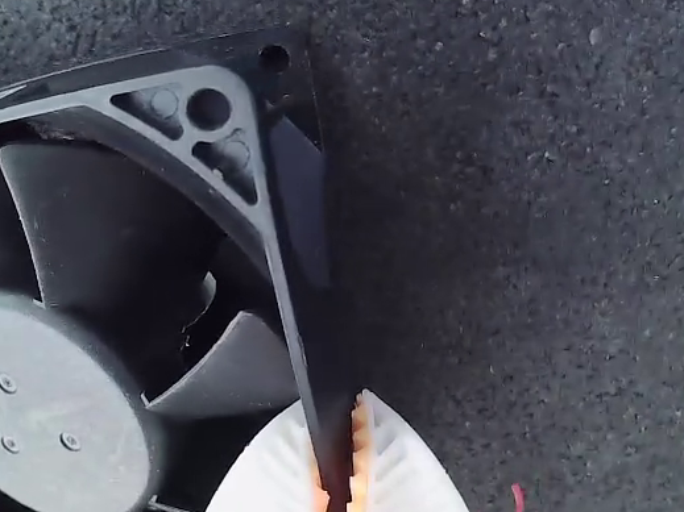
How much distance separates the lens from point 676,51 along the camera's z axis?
0.09 m

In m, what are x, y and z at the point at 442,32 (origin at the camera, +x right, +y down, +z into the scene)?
(0.014, -0.032, 0.098)

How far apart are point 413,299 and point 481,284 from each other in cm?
1.1

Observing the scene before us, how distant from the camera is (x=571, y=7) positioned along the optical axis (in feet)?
0.30

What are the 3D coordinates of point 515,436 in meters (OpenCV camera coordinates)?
(0.032, 0.032, 0.125)

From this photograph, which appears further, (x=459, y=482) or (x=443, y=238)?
(x=459, y=482)

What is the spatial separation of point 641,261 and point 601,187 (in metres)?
0.01

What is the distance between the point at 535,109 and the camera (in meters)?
0.10

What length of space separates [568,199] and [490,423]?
4.4 cm

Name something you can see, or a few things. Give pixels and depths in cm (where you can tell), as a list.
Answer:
- hub [25,384]
- thin red lead [518,507]: 13.3 cm

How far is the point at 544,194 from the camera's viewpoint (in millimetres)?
106

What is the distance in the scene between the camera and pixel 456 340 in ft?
0.39

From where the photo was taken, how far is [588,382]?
11.9cm

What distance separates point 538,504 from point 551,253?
54 mm

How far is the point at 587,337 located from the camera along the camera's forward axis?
11.5 centimetres

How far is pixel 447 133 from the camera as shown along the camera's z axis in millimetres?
104

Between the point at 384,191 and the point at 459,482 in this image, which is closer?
the point at 384,191
